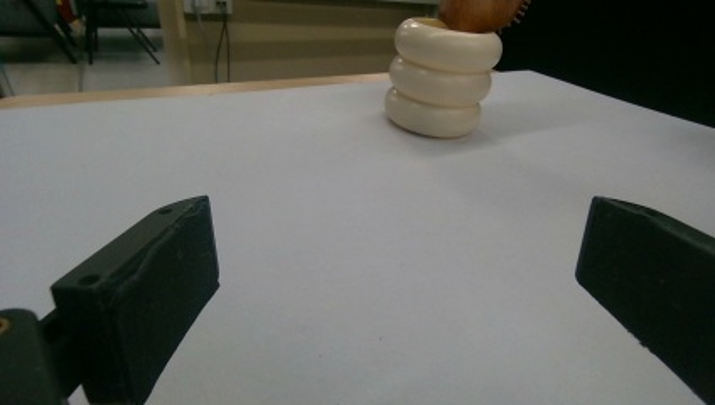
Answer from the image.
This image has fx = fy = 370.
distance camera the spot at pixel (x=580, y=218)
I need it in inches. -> 11 in
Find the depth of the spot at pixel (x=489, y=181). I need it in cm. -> 31 cm
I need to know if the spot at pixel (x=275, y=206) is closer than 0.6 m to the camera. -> yes
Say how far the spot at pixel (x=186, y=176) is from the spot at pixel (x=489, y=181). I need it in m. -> 0.24 m
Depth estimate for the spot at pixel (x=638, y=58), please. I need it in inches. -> 26 in
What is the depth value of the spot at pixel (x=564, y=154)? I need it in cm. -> 38 cm
